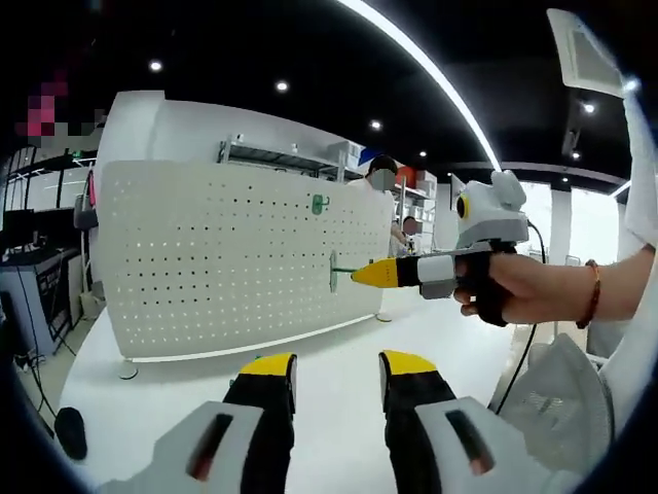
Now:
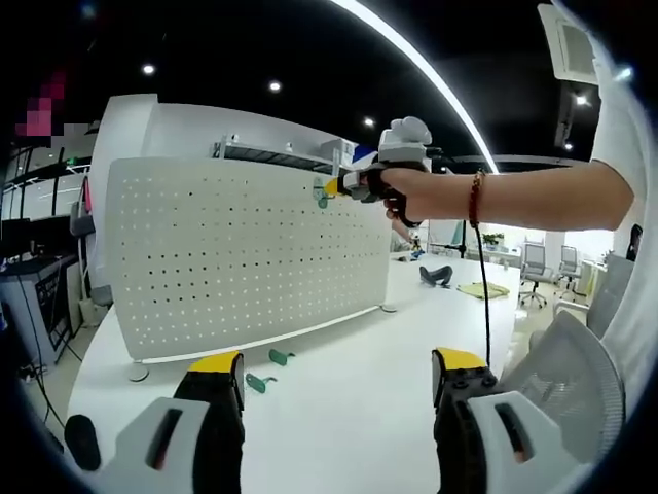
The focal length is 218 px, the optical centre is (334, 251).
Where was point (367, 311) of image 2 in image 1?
[362, 319]
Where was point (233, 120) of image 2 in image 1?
[240, 120]
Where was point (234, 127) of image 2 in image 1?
[241, 126]
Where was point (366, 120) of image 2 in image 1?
[373, 124]
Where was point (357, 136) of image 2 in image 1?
[364, 139]
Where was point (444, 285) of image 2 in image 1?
hidden
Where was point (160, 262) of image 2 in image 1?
[158, 265]
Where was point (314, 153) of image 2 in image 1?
[320, 155]
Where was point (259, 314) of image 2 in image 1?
[259, 318]
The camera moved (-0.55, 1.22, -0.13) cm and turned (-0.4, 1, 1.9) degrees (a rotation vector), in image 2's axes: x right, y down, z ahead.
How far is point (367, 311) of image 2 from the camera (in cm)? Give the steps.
Same point in image 1: (362, 319)
Lens distortion: small
Without the rotation = (362, 319) rotated by (0.4, -1, -1.9) degrees = (360, 316)
Parallax in x = 360 - 367 = -7 px, too small to triangulate
Estimated depth ≈ 64.3 cm
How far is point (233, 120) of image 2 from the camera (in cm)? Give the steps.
Same point in image 1: (240, 120)
Lens distortion: too large to triangulate
Estimated depth ≈ 233.3 cm
